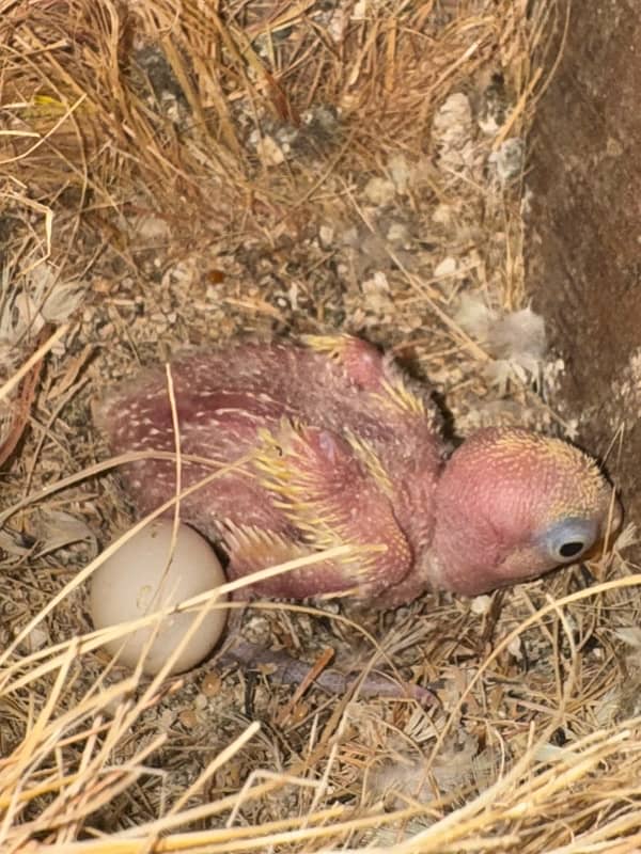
Looking at this photo, is the white egg near <157, 590> or the spot at pixel <500, 281> farther from where the picture was taken?
the spot at pixel <500, 281>

Looking at this photo, is the spot at pixel <372, 206> or the spot at pixel <637, 53> farther from where the picture was taken?
the spot at pixel <372, 206>

distance camera the spot at pixel <335, 678>
(in mm)
~225 millimetres

how far the spot at pixel <500, 281> from the white egg near <157, 590>
(in mm)
~78 millimetres

Any idea how far the spot at pixel <637, 53> is from the spot at pixel <335, 678> in mm?
~90 millimetres

